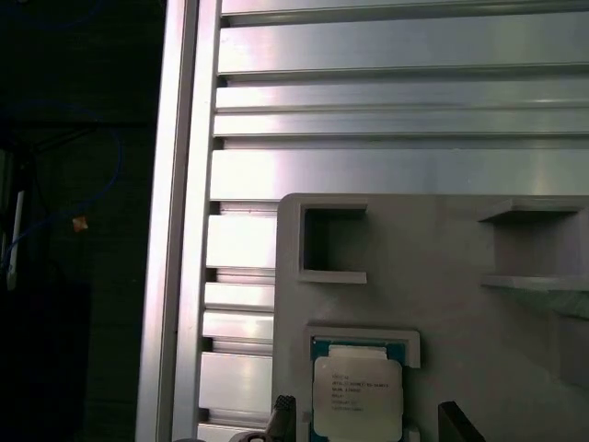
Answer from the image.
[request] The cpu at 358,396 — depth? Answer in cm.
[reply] 17.4
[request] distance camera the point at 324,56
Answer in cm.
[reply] 21.0
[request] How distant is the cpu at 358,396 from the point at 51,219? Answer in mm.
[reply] 1200
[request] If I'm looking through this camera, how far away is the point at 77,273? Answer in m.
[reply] 1.068
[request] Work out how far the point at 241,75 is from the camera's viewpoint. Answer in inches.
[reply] 8.4
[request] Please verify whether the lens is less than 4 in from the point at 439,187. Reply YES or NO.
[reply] NO
